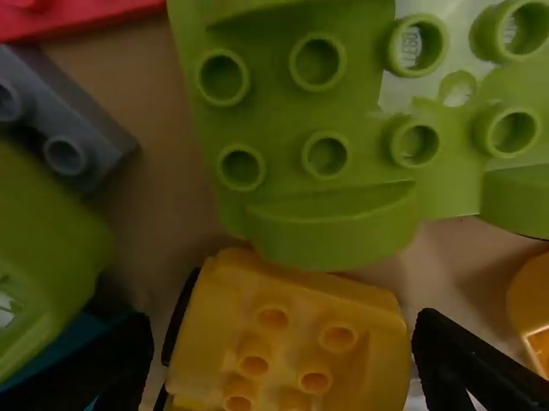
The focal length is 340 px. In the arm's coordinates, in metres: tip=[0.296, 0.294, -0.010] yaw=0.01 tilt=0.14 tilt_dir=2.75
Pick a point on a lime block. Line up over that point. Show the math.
Lime block: at (51, 248)
Where the gripper would land: (283, 329)
Offset right in the picture: about -0.042 m
Offset up in the picture: about 0.036 m
Picture right, in the arm's axes = (cos(yaw), sin(yaw)) = (cos(0.01), sin(0.01)) = (1.000, 0.010)
Picture up, in the arm's axes = (-sin(yaw), cos(yaw)) = (-0.010, 1.000)
Move = offset right * picture right + offset up * picture up = -0.042 * (1.000, 0.010) + 0.036 * (-0.010, 1.000) = (-0.042, 0.036) m
Target = tip + move = (0.296, 0.294) + (-0.042, 0.036) = (0.254, 0.330) m
Distance to move = sqrt((-0.042)^2 + 0.036^2) = 0.055 m
Lined up before the move (within 0.02 m)? 0.055 >= 0.02, so no
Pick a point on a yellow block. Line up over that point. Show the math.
Yellow block: at (373, 351)
Where the gripper would land: (283, 329)
Offset right in the picture: about 0.024 m
Offset up in the picture: about 0.004 m
Picture right, in the arm's axes = (cos(yaw), sin(yaw)) = (cos(0.01), sin(0.01)) = (1.000, 0.010)
Picture up, in the arm's axes = (-sin(yaw), cos(yaw)) = (-0.010, 1.000)
Move = offset right * picture right + offset up * picture up = 0.024 * (1.000, 0.010) + 0.004 * (-0.010, 1.000) = (0.024, 0.004) m
Target = tip + move = (0.296, 0.294) + (0.024, 0.004) = (0.320, 0.298) m
Distance to move = sqrt(0.024^2 + 0.004^2) = 0.024 m
Lined up before the move (within 0.02 m)? 0.024 >= 0.02, so no
